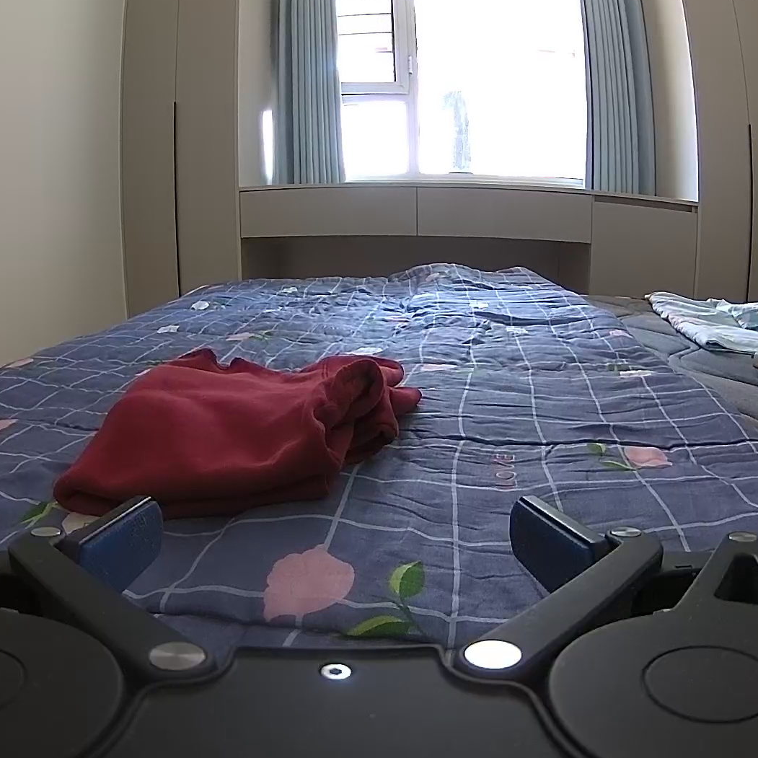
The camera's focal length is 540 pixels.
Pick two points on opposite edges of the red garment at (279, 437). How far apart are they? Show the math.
Physical size: about 21.7 cm
Edge pixels: (99, 429), (388, 442)
Size in the image = sqrt((388 - 99)^2 + (442 - 429)^2) = 289 px
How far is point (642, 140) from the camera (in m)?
2.094
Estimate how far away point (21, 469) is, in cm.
37.7
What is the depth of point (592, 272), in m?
1.896
